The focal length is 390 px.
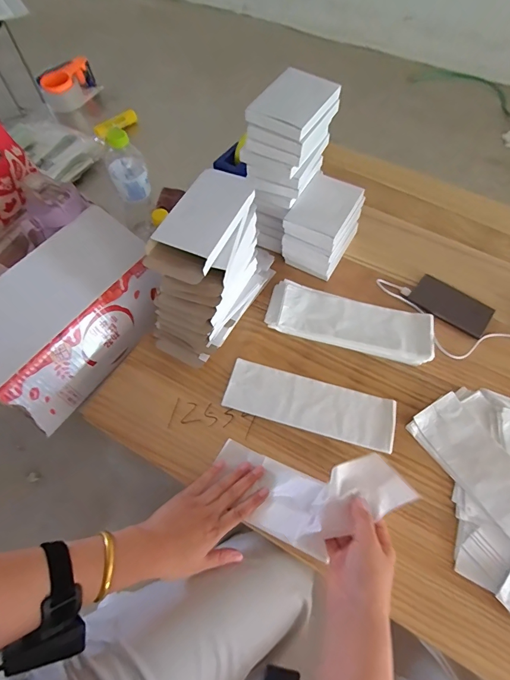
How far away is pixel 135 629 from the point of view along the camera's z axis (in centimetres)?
43.1

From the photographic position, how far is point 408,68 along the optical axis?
1.849 meters

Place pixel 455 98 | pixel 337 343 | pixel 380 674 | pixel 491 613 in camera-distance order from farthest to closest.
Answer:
pixel 455 98
pixel 337 343
pixel 491 613
pixel 380 674

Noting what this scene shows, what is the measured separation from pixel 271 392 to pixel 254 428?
61mm

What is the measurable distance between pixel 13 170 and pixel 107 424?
20.63 inches

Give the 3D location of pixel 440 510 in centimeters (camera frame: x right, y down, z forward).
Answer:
(24.7, 22.7, 51.9)

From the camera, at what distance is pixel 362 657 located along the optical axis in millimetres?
330

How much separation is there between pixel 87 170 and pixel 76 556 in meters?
0.860

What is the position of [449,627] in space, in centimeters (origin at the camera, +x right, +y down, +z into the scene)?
(22.8, 33.7, 45.8)

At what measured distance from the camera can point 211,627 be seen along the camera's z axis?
0.442 meters

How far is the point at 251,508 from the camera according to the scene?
1.662 feet

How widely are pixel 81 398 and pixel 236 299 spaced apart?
30.3 cm

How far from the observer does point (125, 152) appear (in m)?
0.679

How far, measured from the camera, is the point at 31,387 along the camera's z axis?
1.949 ft

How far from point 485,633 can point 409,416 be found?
10.27 inches

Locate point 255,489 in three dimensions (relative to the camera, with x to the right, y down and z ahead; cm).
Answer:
(0.0, 20.0, 52.3)

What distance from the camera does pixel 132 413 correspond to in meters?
0.580

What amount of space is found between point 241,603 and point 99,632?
0.156m

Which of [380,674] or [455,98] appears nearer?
[380,674]

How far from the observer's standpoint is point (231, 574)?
47.7 cm

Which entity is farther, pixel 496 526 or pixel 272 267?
pixel 272 267

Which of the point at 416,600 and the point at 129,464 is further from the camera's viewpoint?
the point at 129,464

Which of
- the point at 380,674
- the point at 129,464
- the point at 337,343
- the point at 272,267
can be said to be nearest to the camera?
the point at 380,674
